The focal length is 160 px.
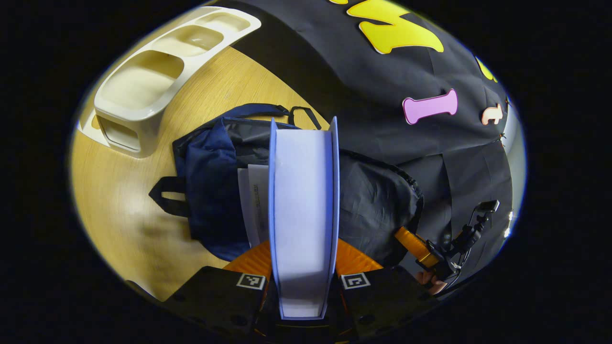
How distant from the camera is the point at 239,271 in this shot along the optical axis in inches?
2.86

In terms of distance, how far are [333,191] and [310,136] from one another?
1.66 inches

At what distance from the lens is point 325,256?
87mm

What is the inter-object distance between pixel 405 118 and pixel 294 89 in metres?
0.427

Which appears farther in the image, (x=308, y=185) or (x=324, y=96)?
(x=324, y=96)

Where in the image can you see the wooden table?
(120, 205)

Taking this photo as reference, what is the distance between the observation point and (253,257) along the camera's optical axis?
9.4 centimetres

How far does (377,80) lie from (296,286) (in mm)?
566

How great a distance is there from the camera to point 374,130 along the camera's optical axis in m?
0.523

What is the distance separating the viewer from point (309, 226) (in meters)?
0.090

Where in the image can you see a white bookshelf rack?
[143, 91]

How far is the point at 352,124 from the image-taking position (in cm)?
53.1

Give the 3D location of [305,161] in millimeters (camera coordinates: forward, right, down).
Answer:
(94, 0, -9)

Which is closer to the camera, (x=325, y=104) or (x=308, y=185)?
(x=308, y=185)

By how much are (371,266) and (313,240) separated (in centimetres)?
4.7

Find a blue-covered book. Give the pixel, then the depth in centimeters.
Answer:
(303,191), 9.2 centimeters

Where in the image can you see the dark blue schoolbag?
(210, 191)

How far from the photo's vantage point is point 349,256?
9.4 cm

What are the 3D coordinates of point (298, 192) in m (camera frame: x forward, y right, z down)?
(0.092, -0.004, 0.013)

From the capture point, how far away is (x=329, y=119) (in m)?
0.545

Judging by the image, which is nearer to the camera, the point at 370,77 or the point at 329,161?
the point at 329,161
